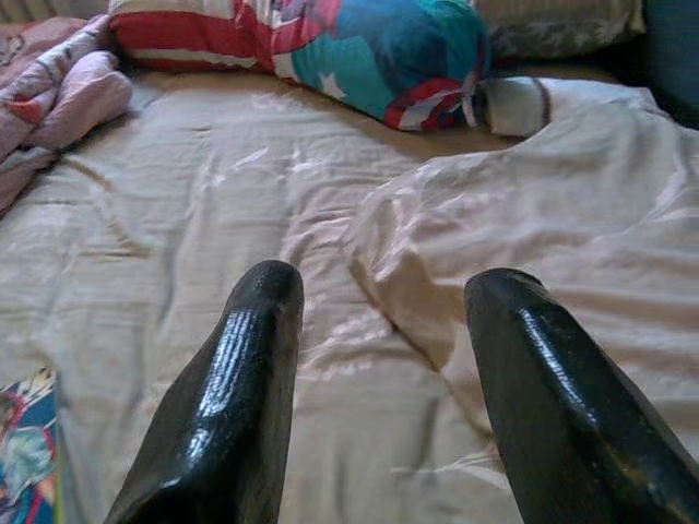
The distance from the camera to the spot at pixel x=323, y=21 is 71.6cm.
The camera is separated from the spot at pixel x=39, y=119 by 73.1cm.
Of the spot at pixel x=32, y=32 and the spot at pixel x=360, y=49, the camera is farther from the spot at pixel x=32, y=32.
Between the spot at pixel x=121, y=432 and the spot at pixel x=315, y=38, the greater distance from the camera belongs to the spot at pixel x=315, y=38.
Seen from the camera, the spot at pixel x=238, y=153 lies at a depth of 73.0cm.
